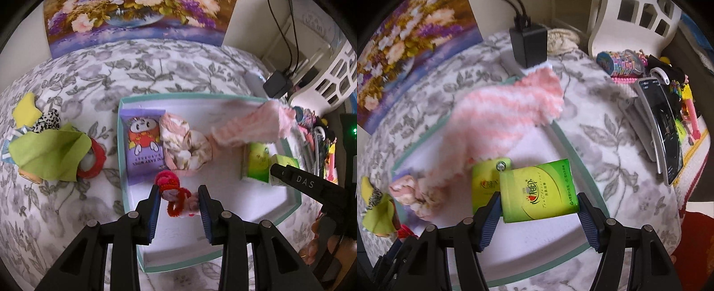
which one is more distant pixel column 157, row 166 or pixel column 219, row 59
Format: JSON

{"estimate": "pixel column 219, row 59"}

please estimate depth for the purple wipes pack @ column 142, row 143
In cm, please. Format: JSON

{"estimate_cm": 16.4}

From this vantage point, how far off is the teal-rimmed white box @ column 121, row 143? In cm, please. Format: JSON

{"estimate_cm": 16.1}

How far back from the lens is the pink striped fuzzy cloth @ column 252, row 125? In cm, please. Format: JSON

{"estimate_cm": 17.6}

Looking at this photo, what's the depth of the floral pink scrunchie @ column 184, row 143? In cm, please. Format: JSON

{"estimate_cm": 16.1}

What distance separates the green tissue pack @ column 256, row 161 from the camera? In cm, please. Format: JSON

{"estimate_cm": 18.4}

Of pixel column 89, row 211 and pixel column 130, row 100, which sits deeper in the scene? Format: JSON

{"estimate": "pixel column 130, row 100"}

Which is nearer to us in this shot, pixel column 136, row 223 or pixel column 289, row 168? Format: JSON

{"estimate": "pixel column 136, row 223"}

